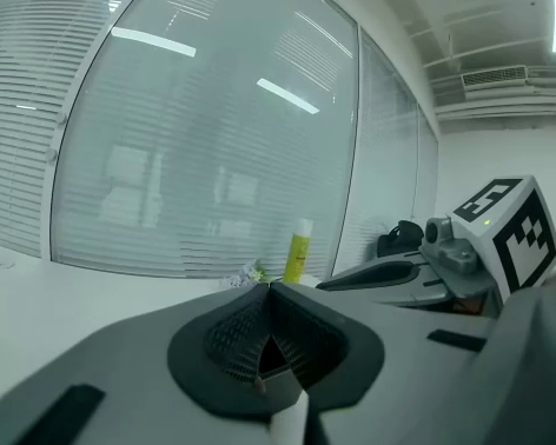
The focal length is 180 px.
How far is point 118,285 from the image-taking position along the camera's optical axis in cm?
33.4

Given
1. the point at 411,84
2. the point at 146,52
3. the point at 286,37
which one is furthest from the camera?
the point at 411,84

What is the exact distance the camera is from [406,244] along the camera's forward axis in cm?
103.3

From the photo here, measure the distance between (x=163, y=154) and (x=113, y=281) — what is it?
0.357 metres

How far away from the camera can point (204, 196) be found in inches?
19.12

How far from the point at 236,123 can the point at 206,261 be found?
44.5 centimetres

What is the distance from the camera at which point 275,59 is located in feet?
1.623

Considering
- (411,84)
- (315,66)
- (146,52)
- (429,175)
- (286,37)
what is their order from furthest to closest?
(429,175) → (411,84) → (315,66) → (286,37) → (146,52)

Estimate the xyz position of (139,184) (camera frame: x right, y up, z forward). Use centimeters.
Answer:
(-36.1, 9.3, 38.0)

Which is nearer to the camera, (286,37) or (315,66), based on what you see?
(286,37)

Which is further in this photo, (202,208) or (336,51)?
(336,51)

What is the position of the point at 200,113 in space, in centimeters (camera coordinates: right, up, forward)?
(-21.8, 30.9, 42.1)

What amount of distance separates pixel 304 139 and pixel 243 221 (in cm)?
38.8

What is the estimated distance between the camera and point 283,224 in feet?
2.162

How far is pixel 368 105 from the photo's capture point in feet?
2.726

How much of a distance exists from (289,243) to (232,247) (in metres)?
0.227

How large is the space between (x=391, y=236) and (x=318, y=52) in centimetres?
110.7

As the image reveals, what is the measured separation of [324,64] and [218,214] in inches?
31.78

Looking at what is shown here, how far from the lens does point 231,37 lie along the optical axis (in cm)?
39.3

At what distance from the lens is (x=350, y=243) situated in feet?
3.012

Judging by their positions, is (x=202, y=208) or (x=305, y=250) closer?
(x=202, y=208)

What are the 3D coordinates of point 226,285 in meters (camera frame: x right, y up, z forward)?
(-0.129, -0.164, 0.438)

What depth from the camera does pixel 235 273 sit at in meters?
0.592
